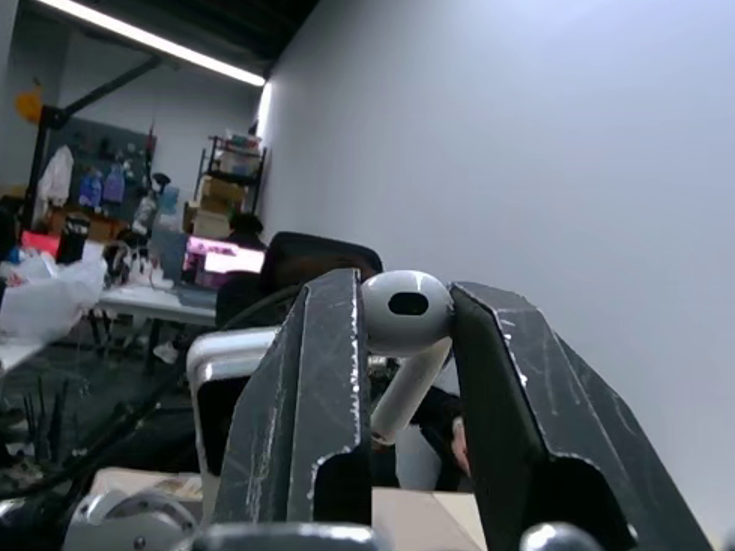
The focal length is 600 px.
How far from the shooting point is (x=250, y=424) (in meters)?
0.064

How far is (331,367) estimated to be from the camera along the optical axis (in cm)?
6.9

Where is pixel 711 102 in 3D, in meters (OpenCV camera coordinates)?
(0.517, -0.260, 0.884)

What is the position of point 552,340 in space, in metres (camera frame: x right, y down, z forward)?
(0.023, 0.008, 0.074)

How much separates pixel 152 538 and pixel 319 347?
0.226 m

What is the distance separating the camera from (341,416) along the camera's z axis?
6.3cm

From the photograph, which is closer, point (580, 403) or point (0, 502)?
point (580, 403)

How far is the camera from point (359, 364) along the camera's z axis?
0.070m

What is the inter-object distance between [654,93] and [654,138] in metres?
0.082

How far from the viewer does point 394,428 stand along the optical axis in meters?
0.128

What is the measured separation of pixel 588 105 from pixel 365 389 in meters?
1.204

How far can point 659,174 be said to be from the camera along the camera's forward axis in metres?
0.952

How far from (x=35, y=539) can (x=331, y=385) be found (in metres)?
0.268

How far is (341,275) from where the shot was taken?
0.298 feet

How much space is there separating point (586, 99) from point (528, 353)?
1.203m

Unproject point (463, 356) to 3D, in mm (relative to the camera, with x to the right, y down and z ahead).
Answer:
(15, 12, 92)

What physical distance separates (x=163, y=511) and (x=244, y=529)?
0.779ft

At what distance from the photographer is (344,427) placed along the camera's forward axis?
0.202 ft

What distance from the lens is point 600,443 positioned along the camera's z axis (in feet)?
0.204
